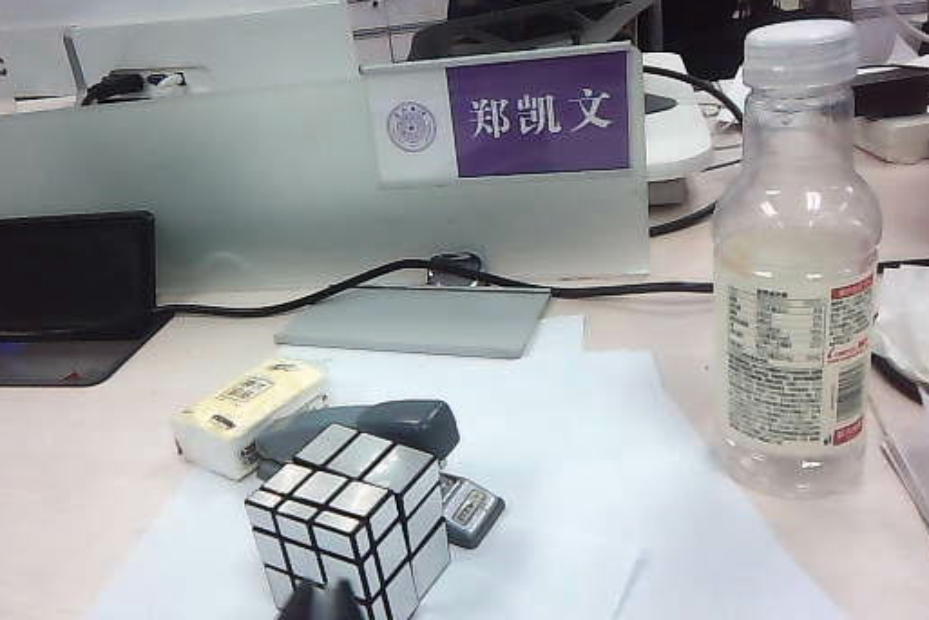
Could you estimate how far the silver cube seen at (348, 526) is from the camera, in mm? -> roughly 307mm
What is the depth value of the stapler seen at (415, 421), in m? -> roughly 0.371m
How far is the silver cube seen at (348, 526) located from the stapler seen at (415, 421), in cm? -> roughly 7.4cm
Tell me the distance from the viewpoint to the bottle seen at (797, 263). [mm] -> roughly 333mm
